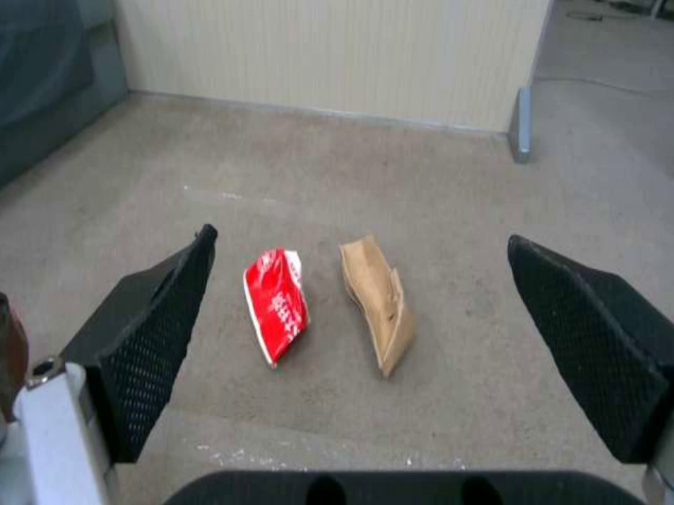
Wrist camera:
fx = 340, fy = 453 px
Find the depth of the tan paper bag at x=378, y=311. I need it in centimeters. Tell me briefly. Around 53.2 centimetres.
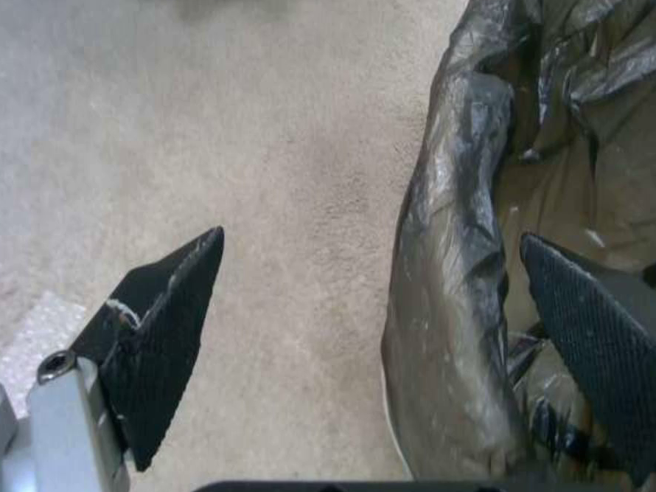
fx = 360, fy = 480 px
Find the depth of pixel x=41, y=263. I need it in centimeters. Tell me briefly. Around 35.3 centimetres.
